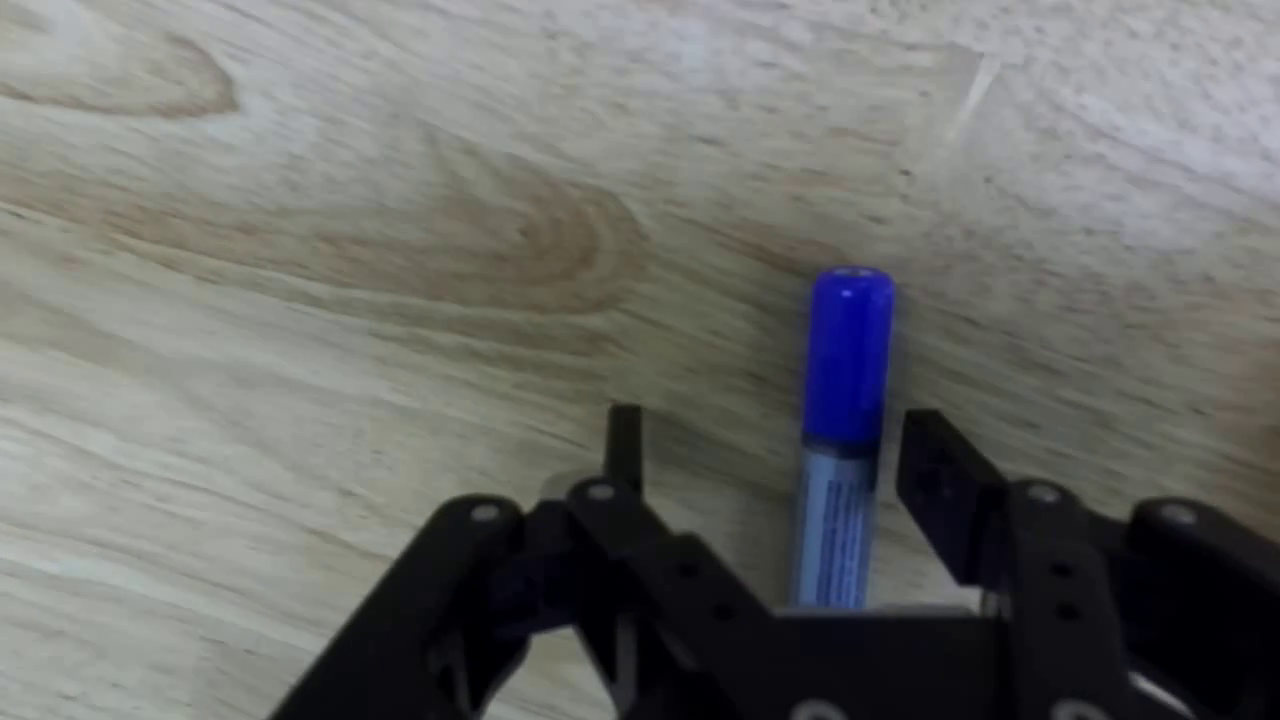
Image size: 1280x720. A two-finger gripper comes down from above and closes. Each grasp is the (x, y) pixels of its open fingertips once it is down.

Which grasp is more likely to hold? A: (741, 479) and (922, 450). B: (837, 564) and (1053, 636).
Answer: A

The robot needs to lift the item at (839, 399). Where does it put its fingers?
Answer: [[750, 431], [918, 436]]

